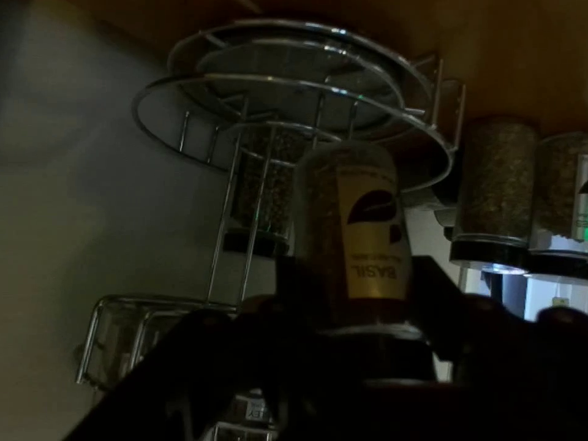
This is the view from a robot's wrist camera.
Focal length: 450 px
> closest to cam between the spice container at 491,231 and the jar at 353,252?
the jar
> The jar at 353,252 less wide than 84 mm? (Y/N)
Y
